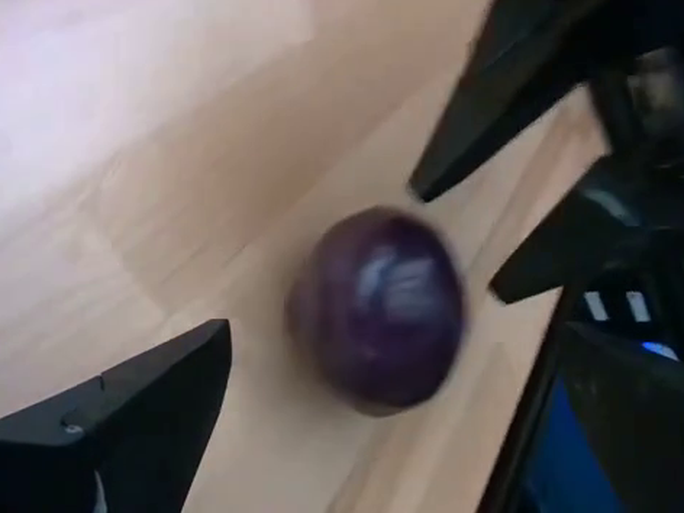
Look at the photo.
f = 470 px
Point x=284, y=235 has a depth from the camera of 18.2 centimetres.
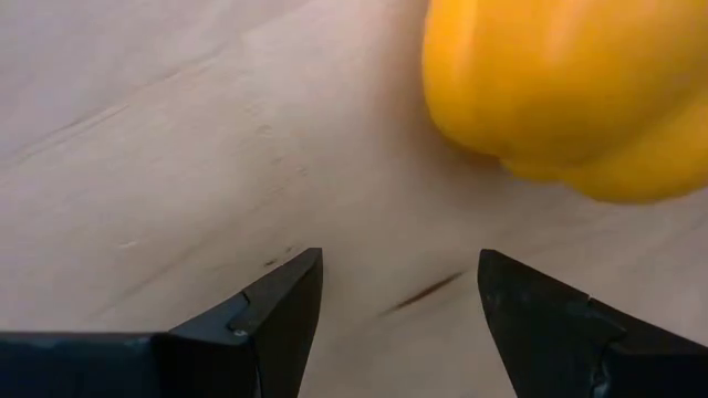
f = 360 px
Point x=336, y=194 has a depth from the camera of 11.4 centimetres.
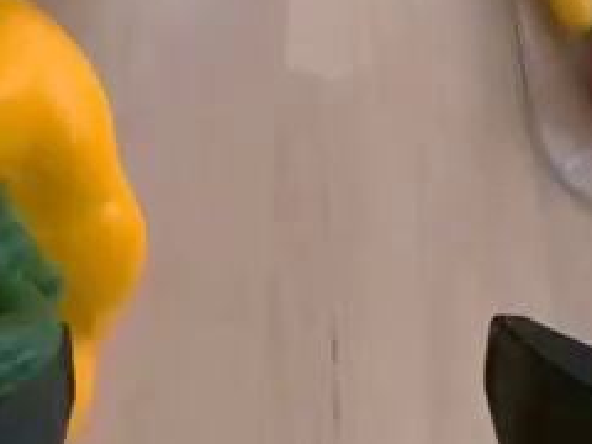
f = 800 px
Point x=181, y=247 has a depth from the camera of 19.3 centimetres.
